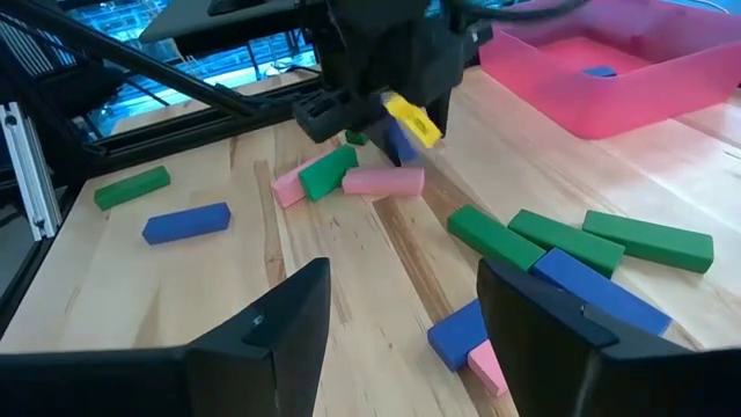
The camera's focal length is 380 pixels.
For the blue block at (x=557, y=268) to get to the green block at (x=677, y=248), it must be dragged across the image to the right.
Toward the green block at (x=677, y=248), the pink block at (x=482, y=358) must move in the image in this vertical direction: up.
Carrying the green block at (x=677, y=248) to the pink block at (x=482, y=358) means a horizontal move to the left in the frame.
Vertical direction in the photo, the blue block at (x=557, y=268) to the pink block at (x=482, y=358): down.
